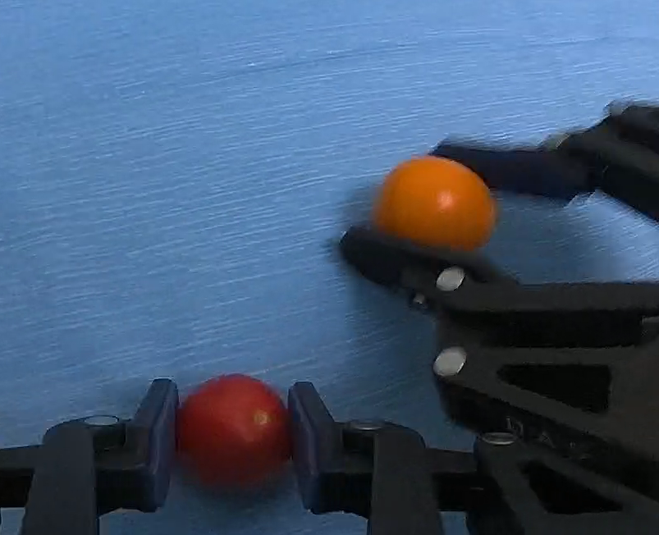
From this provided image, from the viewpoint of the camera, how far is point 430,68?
0.786 ft

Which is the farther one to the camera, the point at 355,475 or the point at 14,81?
the point at 14,81

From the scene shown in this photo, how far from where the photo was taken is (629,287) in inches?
5.15

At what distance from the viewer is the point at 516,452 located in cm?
9.8

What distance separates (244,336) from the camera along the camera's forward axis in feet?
0.574

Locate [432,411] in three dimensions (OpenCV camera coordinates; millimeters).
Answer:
(31, 42, 175)

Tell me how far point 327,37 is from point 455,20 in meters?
0.065

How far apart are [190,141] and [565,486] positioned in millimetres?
163

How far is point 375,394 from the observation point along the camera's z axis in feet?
0.572

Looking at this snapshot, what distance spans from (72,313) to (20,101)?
0.289 ft

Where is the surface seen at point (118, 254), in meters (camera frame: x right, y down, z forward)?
(-0.064, -0.004, 0.179)

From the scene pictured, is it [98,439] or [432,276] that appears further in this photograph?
[432,276]

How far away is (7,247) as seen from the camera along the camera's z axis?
172mm

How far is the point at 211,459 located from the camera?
132mm

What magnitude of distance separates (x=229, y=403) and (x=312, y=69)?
142mm

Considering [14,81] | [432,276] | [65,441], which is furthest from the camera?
[14,81]

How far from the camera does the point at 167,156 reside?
0.197m

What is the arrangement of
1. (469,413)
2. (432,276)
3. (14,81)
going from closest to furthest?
(469,413) → (432,276) → (14,81)

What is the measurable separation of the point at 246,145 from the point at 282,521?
0.401 feet

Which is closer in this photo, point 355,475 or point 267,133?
point 355,475

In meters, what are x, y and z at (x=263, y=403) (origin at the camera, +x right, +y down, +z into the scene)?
(-0.015, 0.031, 0.138)

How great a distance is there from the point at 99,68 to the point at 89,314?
9.9 centimetres

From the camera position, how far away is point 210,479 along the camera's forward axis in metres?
0.133
